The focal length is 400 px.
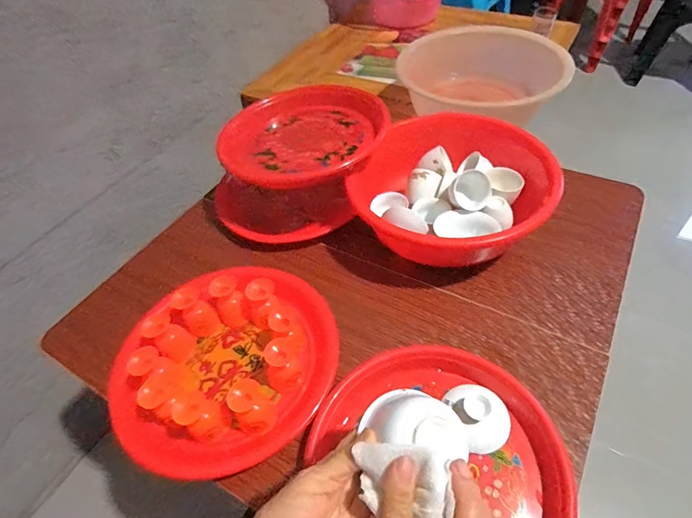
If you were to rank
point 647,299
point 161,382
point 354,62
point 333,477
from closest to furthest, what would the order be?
point 333,477
point 161,382
point 354,62
point 647,299

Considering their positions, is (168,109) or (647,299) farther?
(647,299)

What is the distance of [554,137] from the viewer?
210.2 cm

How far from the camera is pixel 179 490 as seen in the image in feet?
3.61

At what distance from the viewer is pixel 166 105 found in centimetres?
89.7

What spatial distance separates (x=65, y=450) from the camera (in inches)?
36.90

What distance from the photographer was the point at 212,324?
0.52 meters

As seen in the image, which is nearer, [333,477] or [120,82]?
[333,477]

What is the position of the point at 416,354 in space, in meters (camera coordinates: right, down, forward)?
(0.079, 0.108, 0.443)

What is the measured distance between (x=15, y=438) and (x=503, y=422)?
0.99 m

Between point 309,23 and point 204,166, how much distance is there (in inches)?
21.73

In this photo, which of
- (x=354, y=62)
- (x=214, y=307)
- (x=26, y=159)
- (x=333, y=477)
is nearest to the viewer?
(x=333, y=477)

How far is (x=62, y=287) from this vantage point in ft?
2.71

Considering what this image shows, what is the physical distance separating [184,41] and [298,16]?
0.40 meters

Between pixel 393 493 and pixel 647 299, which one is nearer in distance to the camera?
pixel 393 493

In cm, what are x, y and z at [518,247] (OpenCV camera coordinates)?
(23.6, -1.4, 53.9)

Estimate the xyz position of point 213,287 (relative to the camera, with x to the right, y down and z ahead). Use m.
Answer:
(-0.162, 0.036, 0.494)

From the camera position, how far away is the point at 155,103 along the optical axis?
2.852 feet

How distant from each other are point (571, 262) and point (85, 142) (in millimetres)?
861

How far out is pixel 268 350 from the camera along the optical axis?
434 mm

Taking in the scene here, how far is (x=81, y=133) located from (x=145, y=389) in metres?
0.58

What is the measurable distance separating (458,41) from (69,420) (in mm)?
1218

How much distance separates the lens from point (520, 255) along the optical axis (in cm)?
53.4
